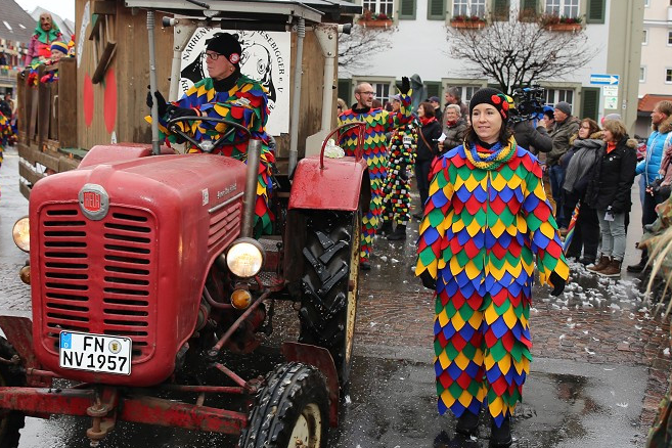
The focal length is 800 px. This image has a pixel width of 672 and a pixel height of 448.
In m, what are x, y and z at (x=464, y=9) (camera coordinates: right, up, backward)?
(3.65, 6.09, -22.71)

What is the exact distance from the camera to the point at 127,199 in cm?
294

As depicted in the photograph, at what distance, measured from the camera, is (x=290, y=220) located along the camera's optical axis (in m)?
4.51

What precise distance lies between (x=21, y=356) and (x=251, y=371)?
1.82 metres

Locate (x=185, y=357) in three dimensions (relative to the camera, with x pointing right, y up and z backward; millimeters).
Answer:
(-631, -559, -3350)

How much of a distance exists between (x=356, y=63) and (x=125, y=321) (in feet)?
68.4

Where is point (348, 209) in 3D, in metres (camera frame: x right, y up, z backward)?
(0.06, 0.08, -4.36)

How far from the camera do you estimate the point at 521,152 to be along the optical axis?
417 cm

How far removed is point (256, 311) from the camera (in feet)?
13.0

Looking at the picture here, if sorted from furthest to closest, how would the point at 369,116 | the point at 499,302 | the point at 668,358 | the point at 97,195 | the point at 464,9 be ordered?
the point at 464,9
the point at 369,116
the point at 668,358
the point at 499,302
the point at 97,195

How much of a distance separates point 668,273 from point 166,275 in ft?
5.82

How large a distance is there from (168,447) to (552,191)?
8054 mm

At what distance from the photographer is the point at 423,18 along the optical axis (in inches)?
900

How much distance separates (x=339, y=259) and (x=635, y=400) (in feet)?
6.81

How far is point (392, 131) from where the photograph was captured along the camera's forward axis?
32.6ft

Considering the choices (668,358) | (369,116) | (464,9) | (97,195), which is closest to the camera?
(97,195)

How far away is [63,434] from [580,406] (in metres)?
2.94

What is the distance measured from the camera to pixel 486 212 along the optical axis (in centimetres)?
410

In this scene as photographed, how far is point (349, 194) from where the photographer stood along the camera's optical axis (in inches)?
177

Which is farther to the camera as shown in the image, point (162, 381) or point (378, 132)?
point (378, 132)

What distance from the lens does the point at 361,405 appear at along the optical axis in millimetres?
4686

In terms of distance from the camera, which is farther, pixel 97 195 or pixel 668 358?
pixel 668 358

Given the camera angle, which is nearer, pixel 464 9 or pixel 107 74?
pixel 107 74
